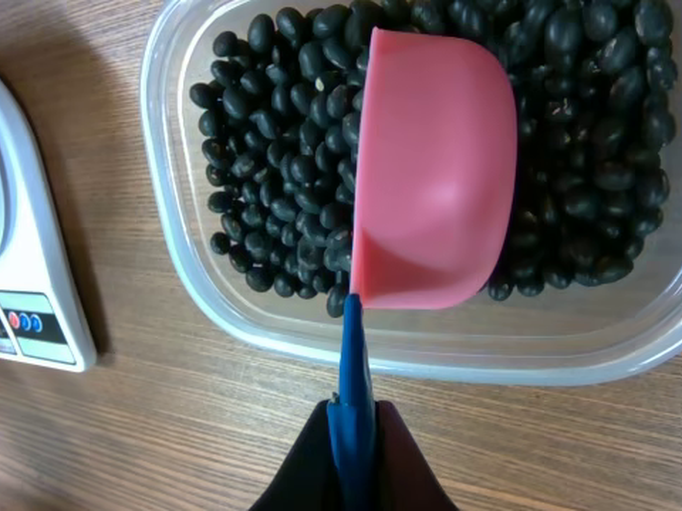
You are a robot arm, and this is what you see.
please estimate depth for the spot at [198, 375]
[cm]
28.7

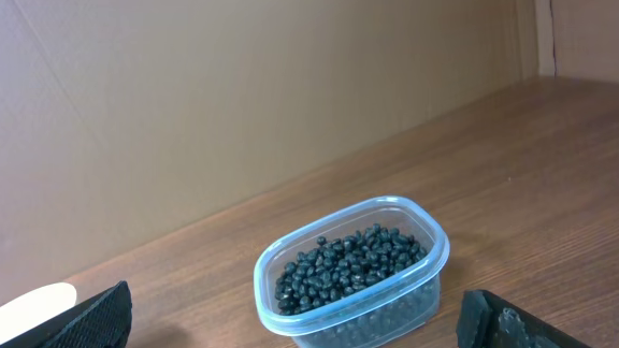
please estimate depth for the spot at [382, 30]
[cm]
57.8

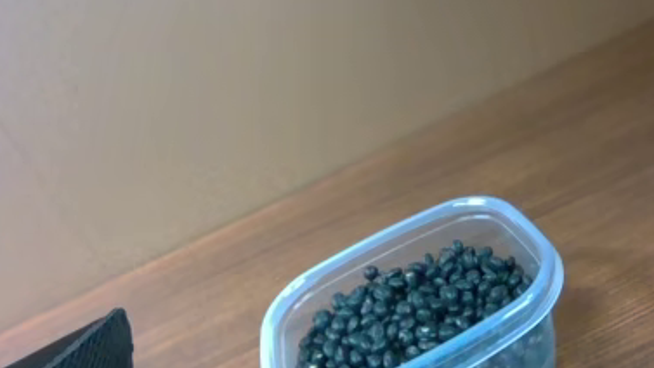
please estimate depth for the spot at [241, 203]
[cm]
65.2

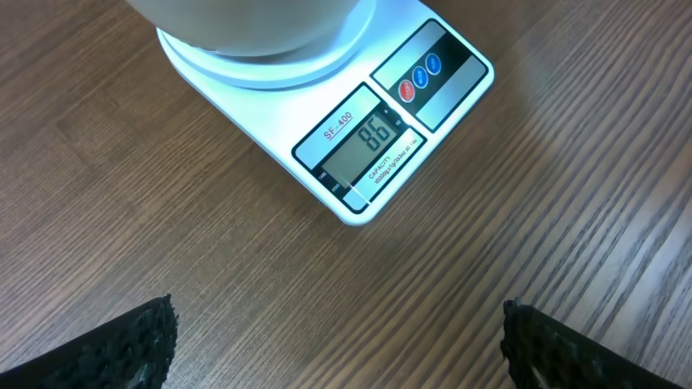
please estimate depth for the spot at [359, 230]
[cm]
21.8

